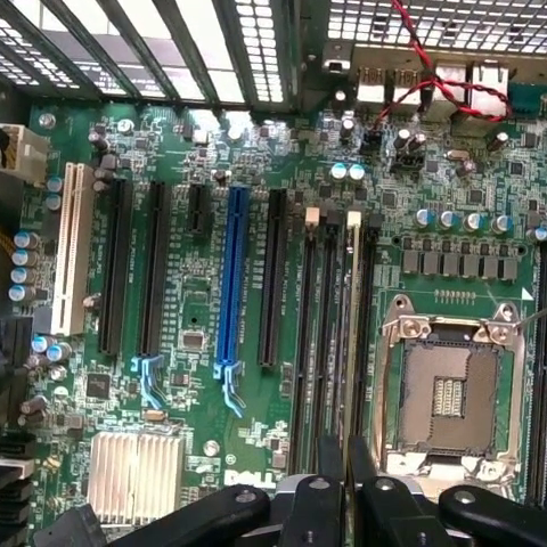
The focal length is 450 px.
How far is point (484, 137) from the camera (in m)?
0.238
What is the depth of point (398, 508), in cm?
8.8
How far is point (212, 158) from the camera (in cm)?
23.8
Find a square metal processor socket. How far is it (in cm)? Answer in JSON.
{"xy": [445, 393], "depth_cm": 23.4}
